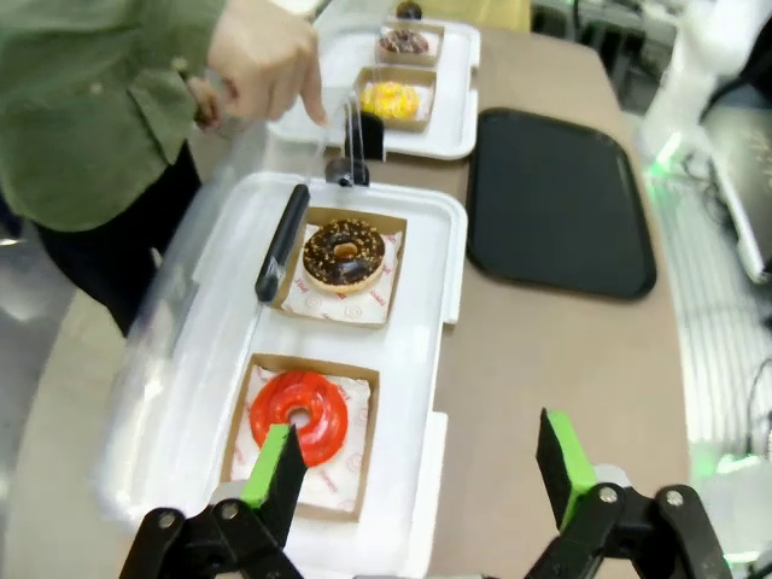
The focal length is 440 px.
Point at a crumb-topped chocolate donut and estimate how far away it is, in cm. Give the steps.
Position in the image: (344, 253)
Endpoints: (303, 256), (384, 256)
Size in the image = 384 - 303 = 81 px
Actual size ≈ 9.0 cm
Depth = focal length * actual size / size in the image = 440 * 9.0 / 81 = 48.9 cm
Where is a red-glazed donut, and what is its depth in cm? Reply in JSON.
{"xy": [293, 391], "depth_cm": 39.4}
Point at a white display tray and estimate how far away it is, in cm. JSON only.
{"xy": [449, 138], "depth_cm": 62.8}
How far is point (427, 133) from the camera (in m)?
0.631
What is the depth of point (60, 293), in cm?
146.8
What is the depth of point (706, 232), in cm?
73.0
